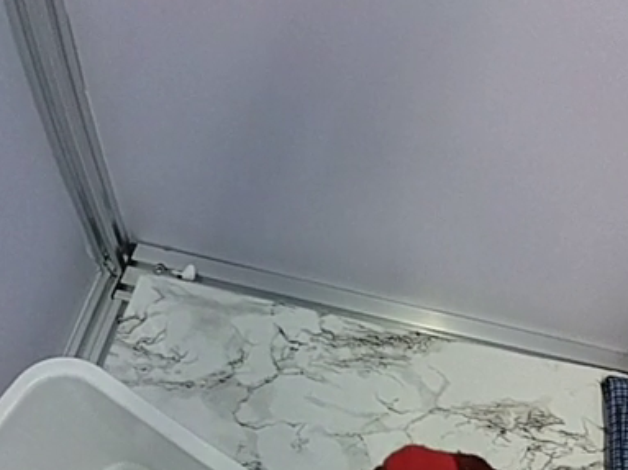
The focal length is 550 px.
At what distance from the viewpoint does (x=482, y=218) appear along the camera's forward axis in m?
0.42

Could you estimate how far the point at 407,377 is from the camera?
0.49m

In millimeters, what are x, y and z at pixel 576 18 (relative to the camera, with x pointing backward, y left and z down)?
(-278, -147, -129)

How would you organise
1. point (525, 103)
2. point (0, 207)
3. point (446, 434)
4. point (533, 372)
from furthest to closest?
point (533, 372) > point (446, 434) > point (0, 207) > point (525, 103)

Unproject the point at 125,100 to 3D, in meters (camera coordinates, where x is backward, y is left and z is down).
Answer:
(-0.418, 0.151, -0.108)

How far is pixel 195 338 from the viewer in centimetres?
50.2

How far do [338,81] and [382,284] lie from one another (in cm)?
22.5

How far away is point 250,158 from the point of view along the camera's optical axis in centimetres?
43.6

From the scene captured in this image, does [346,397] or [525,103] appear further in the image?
[346,397]

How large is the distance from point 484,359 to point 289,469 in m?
0.21

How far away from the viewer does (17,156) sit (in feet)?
1.32

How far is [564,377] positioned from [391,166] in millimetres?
286

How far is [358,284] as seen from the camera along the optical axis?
1.741ft

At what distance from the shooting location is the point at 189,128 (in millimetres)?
426

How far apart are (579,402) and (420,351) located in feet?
0.56

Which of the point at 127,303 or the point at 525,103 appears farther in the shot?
the point at 127,303

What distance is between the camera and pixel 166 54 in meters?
0.37

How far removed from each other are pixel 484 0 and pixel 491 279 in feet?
0.87

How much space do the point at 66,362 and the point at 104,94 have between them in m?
0.22

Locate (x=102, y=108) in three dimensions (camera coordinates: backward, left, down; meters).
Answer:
(-0.431, 0.175, -0.106)

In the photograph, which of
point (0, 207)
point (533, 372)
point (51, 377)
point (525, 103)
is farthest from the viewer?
point (533, 372)

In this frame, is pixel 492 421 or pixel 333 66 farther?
pixel 492 421

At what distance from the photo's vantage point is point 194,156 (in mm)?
449
